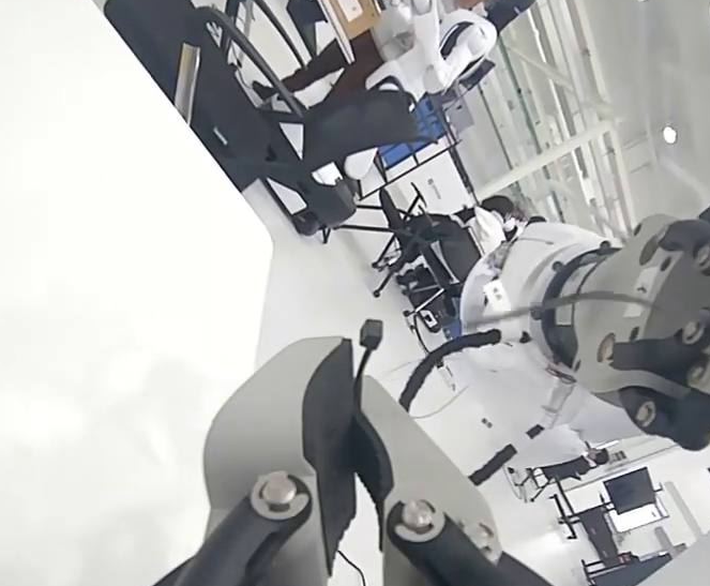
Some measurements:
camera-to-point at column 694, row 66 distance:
510.7 cm.
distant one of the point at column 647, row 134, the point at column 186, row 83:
The point at column 647, row 134.
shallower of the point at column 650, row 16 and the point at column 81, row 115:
The point at column 81, row 115.
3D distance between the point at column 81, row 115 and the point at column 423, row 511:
49.4 cm.
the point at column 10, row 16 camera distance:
43.5 cm.
